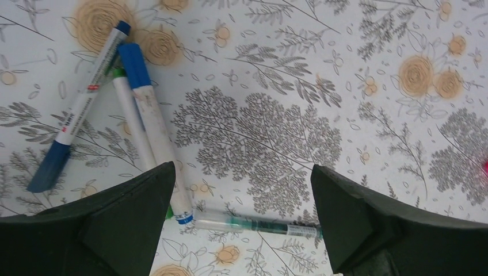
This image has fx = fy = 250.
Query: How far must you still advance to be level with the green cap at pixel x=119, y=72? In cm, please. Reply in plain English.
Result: It's 7.3 cm.
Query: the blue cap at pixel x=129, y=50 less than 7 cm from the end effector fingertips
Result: no
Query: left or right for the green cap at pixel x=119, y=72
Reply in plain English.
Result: Looks like left.
